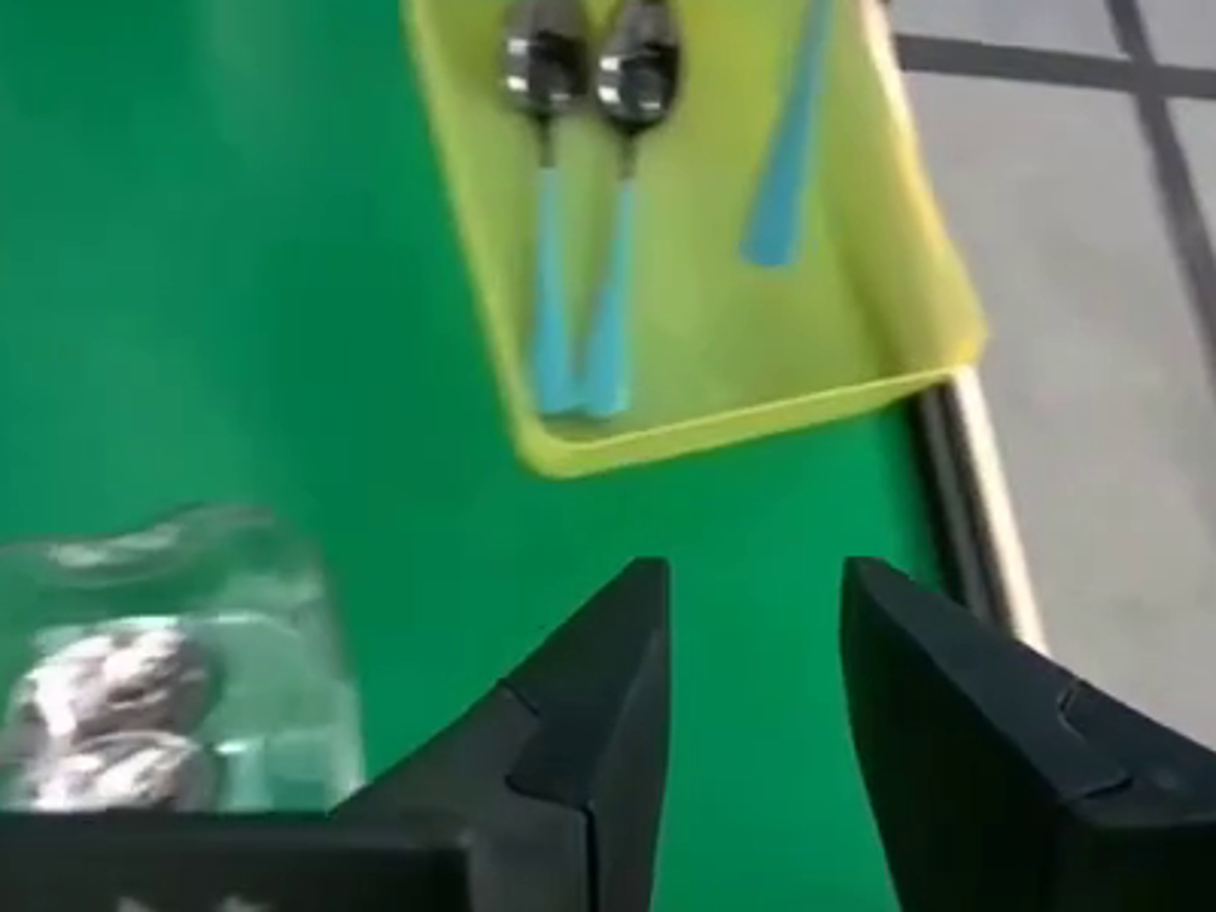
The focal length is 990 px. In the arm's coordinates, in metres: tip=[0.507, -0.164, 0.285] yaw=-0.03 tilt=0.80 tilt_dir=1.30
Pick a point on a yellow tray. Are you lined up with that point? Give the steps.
Yellow tray: pixel (691, 433)
Where the gripper would land if lowered vertically: (530, 785)
Gap right in the picture ≈ 0.045 m
Gap up in the picture ≈ 0.120 m
Picture right, in the arm's axes = (cos(yaw), sin(yaw)) = (cos(-0.03), sin(-0.03)) = (1.000, -0.030)
Picture up, in the arm's axes = (-sin(yaw), cos(yaw)) = (0.030, 1.000)
Move = gap right · picture right + gap up · picture up = 0.045 · (1.000, -0.030) + 0.120 · (0.030, 1.000) = (0.049, 0.119) m
Goal = tip + move = (0.507, -0.164) + (0.049, 0.119) = (0.556, -0.045) m
Distance to move = √(0.049² + 0.119²) = 0.129 m
Lined up (within 0.02 m)? 0.129 ≥ 0.02, so no
